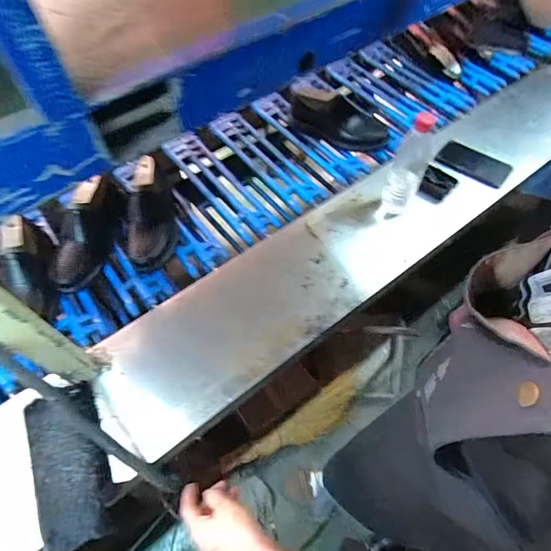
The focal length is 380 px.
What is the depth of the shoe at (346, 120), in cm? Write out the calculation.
Opposite edges: (290, 98), (388, 141)
True size across the line of sight ≈ 27.0 cm
Size in the image = √((388 - 290)² + (141 - 98)²) = 107 px
Distance from the camera = focal length · true size / size in the image = 380 · 27.0 / 107 = 95.9 cm
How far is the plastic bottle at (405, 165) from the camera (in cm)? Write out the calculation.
Opposite edges: (431, 112), (386, 218)
True size across the line of sight ≈ 25.6 cm
Size in the image = √((431 - 386)² + (218 - 112)²) = 115 px
Distance from the camera = focal length · true size / size in the image = 380 · 25.6 / 115 = 84.6 cm
